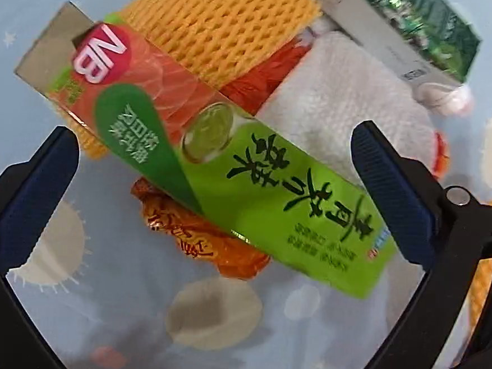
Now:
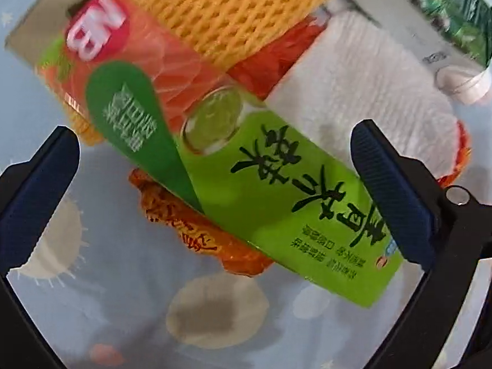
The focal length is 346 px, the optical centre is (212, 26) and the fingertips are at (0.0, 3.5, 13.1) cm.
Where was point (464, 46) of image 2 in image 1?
[442, 63]
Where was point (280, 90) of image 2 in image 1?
[268, 107]
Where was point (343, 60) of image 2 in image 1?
[327, 78]
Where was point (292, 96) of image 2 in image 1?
[279, 112]
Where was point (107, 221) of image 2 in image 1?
[109, 224]
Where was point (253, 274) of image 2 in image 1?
[247, 277]
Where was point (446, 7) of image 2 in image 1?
[424, 28]
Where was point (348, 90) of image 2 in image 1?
[331, 105]
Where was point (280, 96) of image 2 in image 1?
[268, 113]
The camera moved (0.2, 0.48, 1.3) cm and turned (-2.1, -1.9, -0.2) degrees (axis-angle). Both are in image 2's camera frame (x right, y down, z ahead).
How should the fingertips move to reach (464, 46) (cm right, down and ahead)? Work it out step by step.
In image 1: (442, 63)
Lens distortion: too large to triangulate
Depth by eye ~ 14.1 cm
Right of the camera ~ 12.8 cm
Down from the camera ~ 1.1 cm
From the fingertips = (right, down, depth) - fingertips = (12.8, 1.1, 14.1) - (0.0, 3.5, 13.1) = (12.8, -2.4, 1.0) cm
Between the fingers? no
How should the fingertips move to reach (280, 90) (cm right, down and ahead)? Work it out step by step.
In image 1: (268, 107)
Lens distortion: small
Without the rotation = (268, 107) rotated by (2.1, 1.9, 0.2) degrees = (279, 94)
Shift in y = 94 - 90 = 4 px, too small to triangulate
Depth by eye ~ 14.0 cm
Right of the camera = (x - centre x) * depth / focal length = (280 - 212) * 14.0 / 346 = 2.8 cm
Down from the camera = (y - centre y) * depth / focal length = (90 - 26) * 14.0 / 346 = 2.6 cm
From the fingertips = (right, down, depth) - fingertips = (2.8, 2.6, 14.0) - (0.0, 3.5, 13.1) = (2.8, -0.9, 0.9) cm
Between the fingers? maybe
